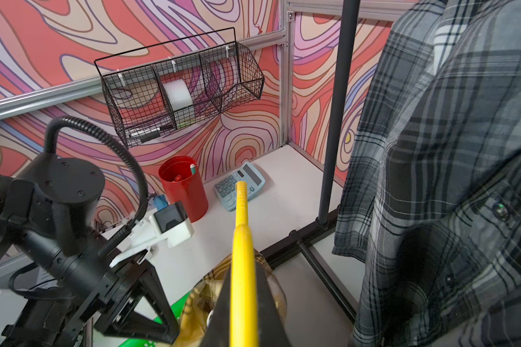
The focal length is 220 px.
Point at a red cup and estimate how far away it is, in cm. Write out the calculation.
Pixel: (182, 185)
Edge pixels: (166, 194), (202, 183)
Size in the image = √((202 - 166)² + (194 - 183)²) = 38 px
Actual size ≈ 9.8 cm
Depth = focal length × actual size / size in the image = 220 × 9.8 / 38 = 56.7 cm
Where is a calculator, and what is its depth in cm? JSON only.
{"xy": [246, 174], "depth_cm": 73.8}
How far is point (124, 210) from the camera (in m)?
0.729
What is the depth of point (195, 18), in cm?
58.0
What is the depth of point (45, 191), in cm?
21.5
